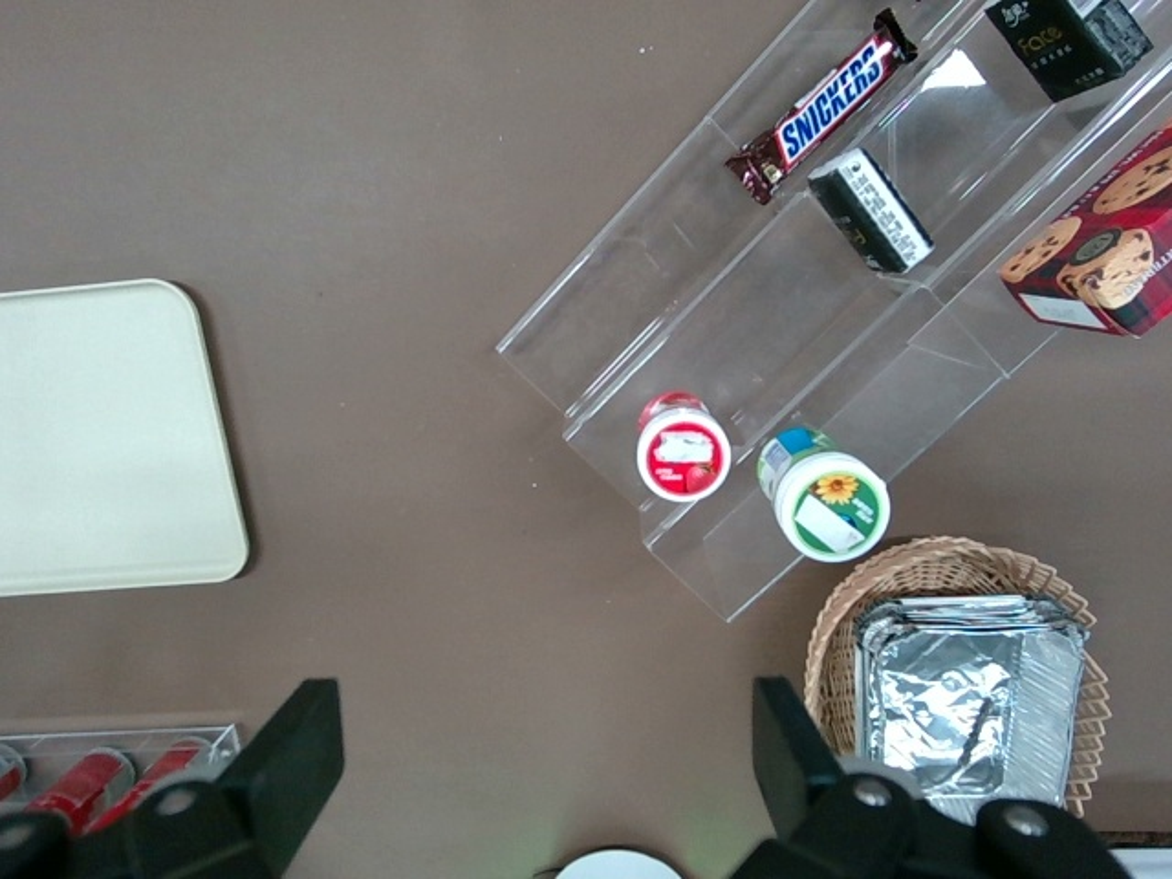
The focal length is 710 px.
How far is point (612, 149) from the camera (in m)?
0.537
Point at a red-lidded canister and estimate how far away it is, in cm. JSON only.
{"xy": [683, 447], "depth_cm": 41.6}
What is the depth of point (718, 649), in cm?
63.5
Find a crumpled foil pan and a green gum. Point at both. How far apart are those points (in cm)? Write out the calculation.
Crumpled foil pan: pixel (969, 687), depth: about 58.0 cm
Green gum: pixel (824, 495), depth: about 35.4 cm
Difference in the image plane: about 26.4 cm
Depth difference = 58.0 - 35.4 = 22.6 cm
Straight-line distance = sqrt(difference in the image plane^2 + depth difference^2) = sqrt(26.4^2 + 22.6^2) = 34.8 cm
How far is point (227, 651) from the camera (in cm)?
65.8
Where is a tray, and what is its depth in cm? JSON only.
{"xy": [108, 440], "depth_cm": 61.0}
